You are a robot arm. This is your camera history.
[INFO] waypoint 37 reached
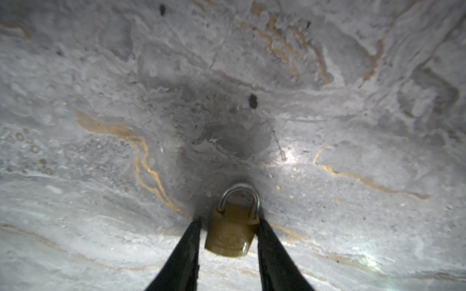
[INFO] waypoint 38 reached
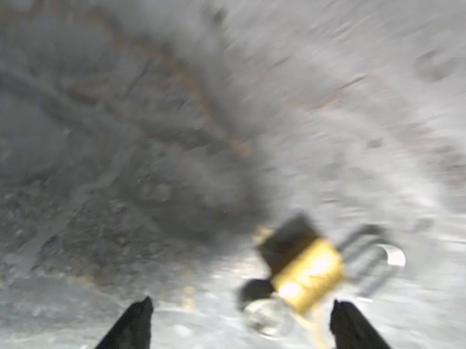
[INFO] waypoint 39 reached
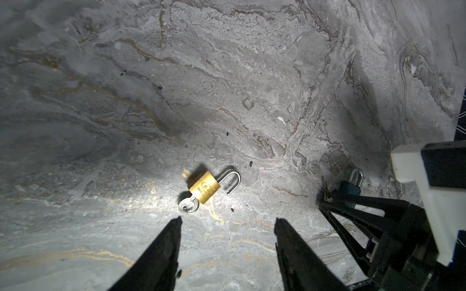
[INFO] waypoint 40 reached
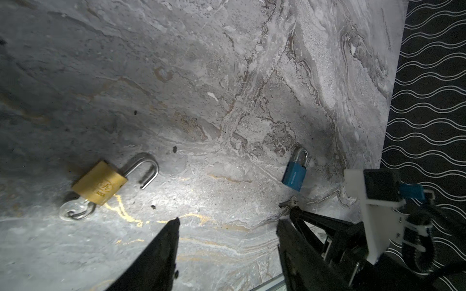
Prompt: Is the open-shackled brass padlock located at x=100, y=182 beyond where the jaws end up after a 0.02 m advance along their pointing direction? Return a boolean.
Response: True

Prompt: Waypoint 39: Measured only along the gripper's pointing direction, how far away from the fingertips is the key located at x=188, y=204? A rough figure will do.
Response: About 0.05 m.

